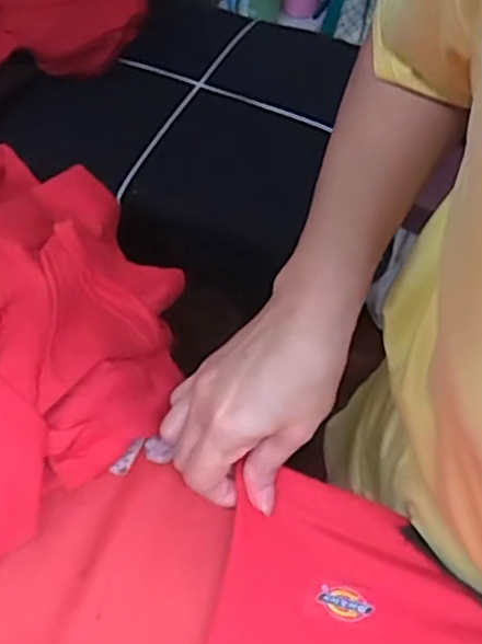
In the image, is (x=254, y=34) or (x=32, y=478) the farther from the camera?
(x=254, y=34)

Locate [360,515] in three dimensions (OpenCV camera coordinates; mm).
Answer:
(67, 108, 390)

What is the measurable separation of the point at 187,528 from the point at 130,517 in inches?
1.26

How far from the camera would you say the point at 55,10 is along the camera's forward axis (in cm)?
80.7

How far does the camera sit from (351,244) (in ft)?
1.216

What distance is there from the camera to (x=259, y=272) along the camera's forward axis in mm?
986

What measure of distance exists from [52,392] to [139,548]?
97mm

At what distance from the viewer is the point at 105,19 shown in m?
0.841

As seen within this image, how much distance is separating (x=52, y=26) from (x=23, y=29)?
1.31 inches

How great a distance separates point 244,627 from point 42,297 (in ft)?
0.711

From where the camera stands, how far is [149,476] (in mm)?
401

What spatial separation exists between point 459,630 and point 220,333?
657mm

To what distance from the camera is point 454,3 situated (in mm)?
258

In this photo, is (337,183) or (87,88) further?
(87,88)

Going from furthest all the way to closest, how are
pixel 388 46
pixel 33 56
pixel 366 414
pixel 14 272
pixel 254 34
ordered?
pixel 254 34 > pixel 33 56 > pixel 366 414 > pixel 14 272 > pixel 388 46

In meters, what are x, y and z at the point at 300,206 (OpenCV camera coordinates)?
(0.085, -0.165, 0.977)

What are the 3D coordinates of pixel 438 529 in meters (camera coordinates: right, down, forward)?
(0.104, 0.109, 0.368)

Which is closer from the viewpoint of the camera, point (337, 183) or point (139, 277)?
point (337, 183)

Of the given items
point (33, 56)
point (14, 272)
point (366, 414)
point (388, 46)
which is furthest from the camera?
point (33, 56)

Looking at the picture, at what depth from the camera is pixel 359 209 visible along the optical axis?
37.6cm

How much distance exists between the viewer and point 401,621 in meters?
0.356

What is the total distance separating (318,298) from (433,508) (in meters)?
0.126

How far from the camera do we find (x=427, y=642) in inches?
13.76
